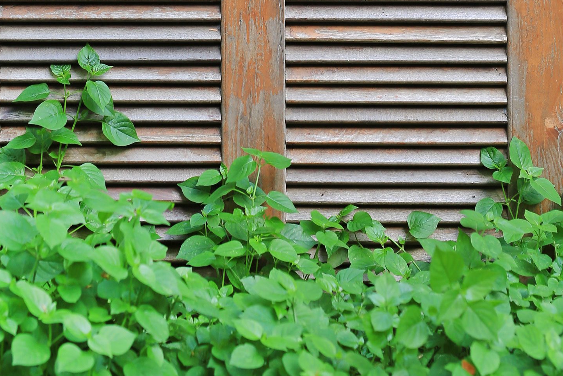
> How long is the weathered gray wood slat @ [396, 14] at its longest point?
Somewhere around 0.38 m.
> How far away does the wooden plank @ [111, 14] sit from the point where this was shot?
The depth is 1.24 m.
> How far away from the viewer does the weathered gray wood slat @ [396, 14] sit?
The camera is 1.25 m from the weathered gray wood slat @ [396, 14].
